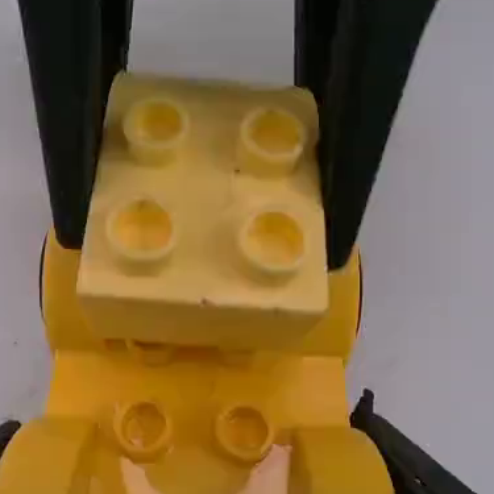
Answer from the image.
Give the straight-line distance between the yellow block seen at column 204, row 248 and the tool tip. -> I'd put it at 4.5 cm.
